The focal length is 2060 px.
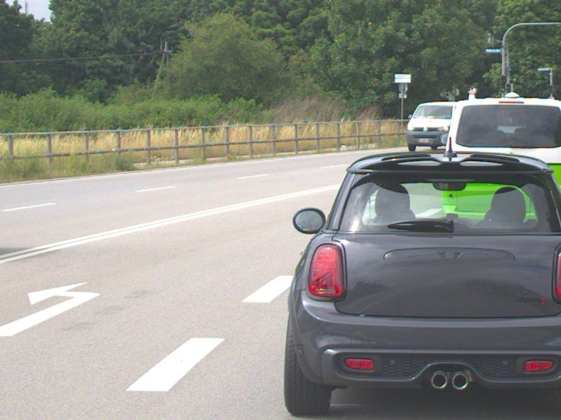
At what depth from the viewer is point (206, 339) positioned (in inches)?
590

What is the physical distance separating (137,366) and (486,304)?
3.82m

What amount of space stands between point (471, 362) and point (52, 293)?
9157mm

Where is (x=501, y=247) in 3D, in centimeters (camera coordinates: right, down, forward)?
(110, 19, 1019)

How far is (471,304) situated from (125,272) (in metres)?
11.5

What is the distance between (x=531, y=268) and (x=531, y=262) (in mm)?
147

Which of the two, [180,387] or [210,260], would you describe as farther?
[210,260]

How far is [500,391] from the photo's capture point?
32.9ft

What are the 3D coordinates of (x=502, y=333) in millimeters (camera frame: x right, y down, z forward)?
(1097, 608, 10148)

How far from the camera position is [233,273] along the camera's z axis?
2121 cm

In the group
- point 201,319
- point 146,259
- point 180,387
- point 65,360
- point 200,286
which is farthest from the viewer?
point 146,259

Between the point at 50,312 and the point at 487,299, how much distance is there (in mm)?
7554

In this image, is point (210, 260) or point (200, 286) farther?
point (210, 260)

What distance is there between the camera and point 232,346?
14.6 meters

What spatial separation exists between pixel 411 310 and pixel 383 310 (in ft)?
0.47

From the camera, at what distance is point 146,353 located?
46.4 ft

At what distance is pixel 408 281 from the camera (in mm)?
9793

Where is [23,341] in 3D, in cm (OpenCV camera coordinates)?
(-183, 93, 1482)

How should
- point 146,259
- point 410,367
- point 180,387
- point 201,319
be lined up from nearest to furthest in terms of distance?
point 410,367
point 180,387
point 201,319
point 146,259

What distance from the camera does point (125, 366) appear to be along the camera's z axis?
1334cm

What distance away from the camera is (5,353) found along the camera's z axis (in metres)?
14.1

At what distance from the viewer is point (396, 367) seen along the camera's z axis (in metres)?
10.1

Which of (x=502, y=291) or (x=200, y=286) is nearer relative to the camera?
(x=502, y=291)
